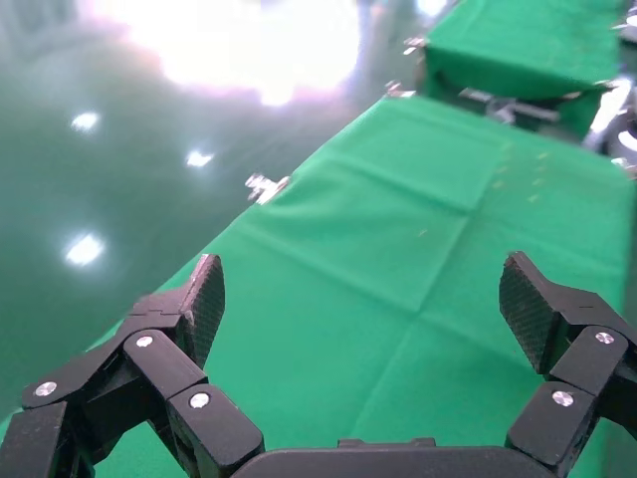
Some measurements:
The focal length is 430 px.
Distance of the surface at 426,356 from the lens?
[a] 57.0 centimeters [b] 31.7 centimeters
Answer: a
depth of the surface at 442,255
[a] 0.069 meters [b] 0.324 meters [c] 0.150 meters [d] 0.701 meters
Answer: d
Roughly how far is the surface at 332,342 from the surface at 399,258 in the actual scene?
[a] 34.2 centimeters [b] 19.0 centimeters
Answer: b
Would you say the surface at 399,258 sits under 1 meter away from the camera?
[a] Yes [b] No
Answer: a
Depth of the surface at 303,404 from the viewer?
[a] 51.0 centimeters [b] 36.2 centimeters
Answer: a
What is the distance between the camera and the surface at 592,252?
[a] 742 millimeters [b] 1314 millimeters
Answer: a
